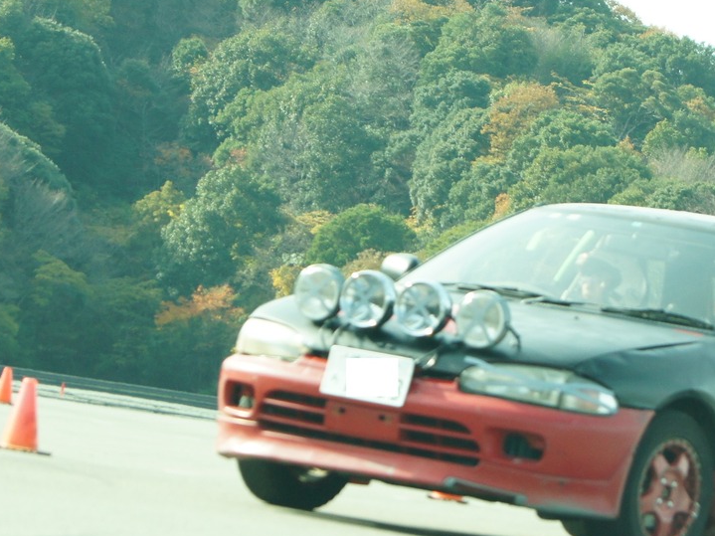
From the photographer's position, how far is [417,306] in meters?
8.15

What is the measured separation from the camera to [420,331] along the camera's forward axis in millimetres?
8109

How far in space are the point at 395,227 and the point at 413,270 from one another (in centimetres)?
6715

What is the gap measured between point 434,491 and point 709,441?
1311 millimetres

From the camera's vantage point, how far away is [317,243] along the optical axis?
249 ft

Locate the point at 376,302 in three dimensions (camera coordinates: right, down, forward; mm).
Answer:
(81, 148, 8261)

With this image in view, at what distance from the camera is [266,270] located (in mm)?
75341

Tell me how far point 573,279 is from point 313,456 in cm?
164

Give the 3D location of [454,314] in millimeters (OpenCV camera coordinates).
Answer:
(409, 196, 8133)

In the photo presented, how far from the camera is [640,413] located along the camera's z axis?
7.84 metres

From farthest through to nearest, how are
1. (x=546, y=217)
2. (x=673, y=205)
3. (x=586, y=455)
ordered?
(x=673, y=205), (x=546, y=217), (x=586, y=455)

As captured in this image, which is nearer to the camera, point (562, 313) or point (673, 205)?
point (562, 313)

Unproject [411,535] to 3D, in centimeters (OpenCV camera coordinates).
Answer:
(23, 115, 839)

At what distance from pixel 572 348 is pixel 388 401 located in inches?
31.1

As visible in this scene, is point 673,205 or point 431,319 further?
point 673,205

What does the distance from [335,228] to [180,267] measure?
6203 mm

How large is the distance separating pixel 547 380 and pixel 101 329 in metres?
62.2

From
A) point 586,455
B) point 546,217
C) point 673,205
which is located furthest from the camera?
point 673,205

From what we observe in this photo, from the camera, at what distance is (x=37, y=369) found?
65.4m

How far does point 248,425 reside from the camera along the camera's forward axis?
28.0 ft

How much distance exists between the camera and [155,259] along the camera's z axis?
252ft

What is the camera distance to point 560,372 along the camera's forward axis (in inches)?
309

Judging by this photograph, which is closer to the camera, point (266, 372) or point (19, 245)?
point (266, 372)
